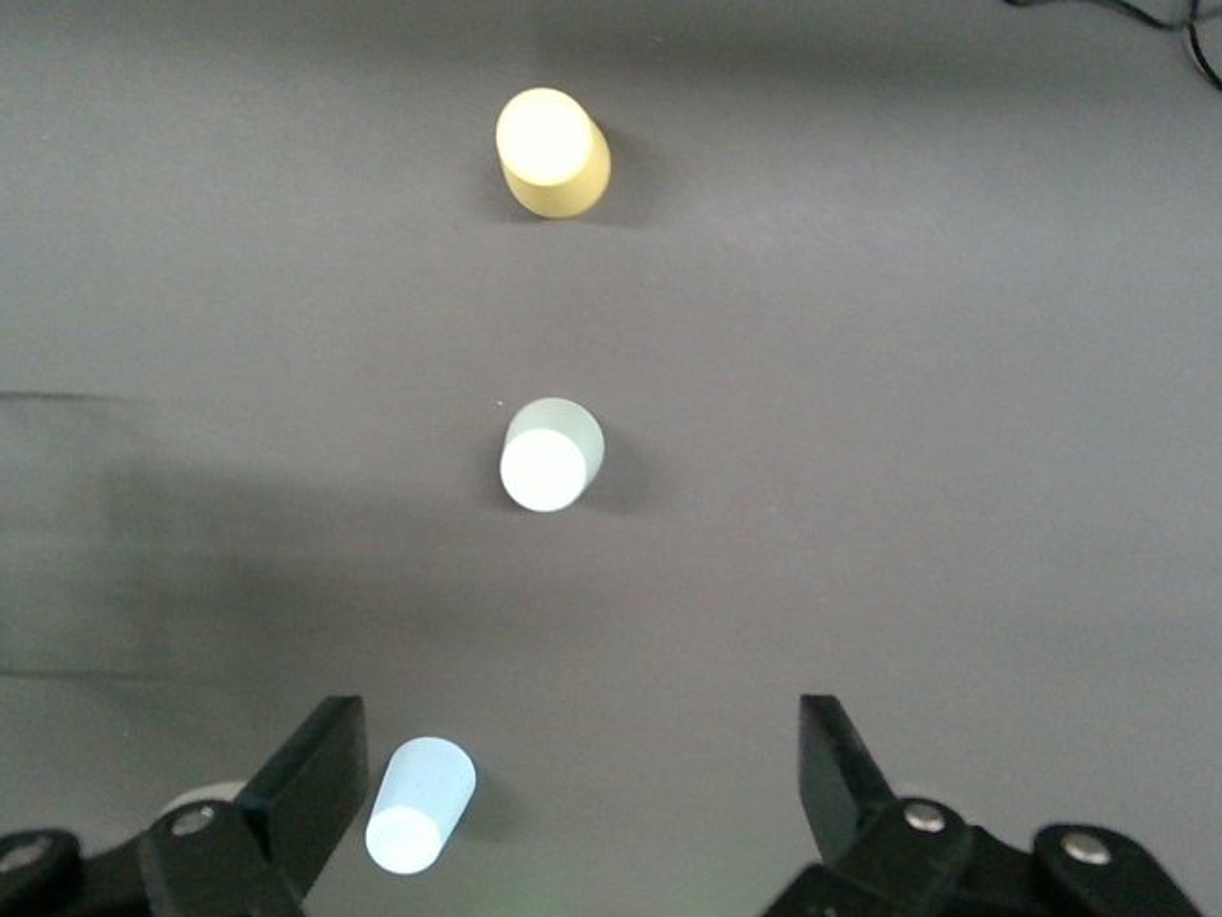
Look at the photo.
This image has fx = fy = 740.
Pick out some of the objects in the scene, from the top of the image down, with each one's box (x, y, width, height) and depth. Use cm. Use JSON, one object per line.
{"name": "yellow cylinder", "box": [496, 88, 115, 130], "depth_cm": 45.0}
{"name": "light blue cylinder", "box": [365, 737, 110, 138], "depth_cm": 57.7}

